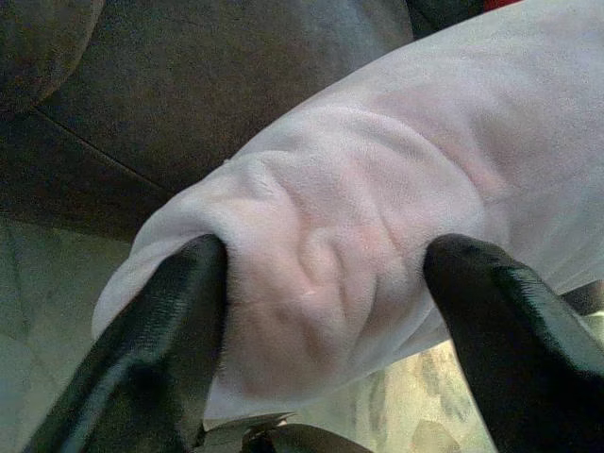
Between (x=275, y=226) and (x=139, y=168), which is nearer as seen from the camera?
(x=275, y=226)

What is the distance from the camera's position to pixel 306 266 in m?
0.094

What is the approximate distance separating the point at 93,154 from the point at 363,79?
21.6 centimetres

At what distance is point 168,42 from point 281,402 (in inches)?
11.01

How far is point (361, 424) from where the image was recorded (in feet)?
3.328

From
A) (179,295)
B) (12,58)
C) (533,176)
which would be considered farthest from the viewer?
(12,58)

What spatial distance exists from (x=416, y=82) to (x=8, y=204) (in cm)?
32.4

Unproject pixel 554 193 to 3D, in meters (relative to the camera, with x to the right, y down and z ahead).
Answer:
(0.075, -0.008, 0.116)

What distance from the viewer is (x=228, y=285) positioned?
3.52 inches

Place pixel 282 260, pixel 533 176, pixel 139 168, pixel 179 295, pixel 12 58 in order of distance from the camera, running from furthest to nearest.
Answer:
1. pixel 139 168
2. pixel 12 58
3. pixel 533 176
4. pixel 282 260
5. pixel 179 295

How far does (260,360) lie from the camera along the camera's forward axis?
0.306 feet

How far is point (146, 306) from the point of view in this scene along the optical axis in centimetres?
6.5

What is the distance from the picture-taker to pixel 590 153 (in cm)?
11.5

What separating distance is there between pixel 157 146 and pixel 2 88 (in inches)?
4.77

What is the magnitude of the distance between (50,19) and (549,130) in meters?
0.215

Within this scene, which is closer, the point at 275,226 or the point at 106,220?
the point at 275,226

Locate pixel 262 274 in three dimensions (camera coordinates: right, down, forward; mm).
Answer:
(-10, 12, 89)

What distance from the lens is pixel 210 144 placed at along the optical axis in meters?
0.318

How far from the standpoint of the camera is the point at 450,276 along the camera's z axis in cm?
8.9

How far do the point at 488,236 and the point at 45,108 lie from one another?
0.264m

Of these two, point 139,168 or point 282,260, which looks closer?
point 282,260

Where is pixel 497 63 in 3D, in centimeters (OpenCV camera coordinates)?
(6.2, -5.2, 12.5)

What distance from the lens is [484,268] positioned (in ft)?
0.254
